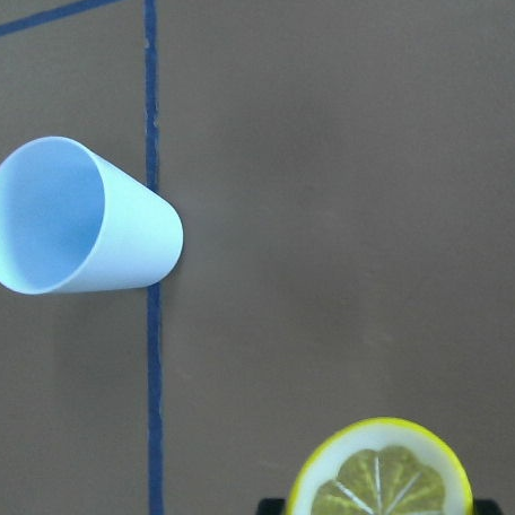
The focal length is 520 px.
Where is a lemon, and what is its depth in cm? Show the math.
Pixel: (383, 467)
Edges: (304, 466), (461, 466)
Size in pixels = 461 - 304 = 157 px
Actual size: about 4.5 cm
Depth = focal length * actual size / size in pixels = 520 * 4.5 / 157 = 14.9 cm
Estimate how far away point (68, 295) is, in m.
0.34
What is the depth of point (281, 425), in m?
0.29
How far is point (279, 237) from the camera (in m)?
0.30
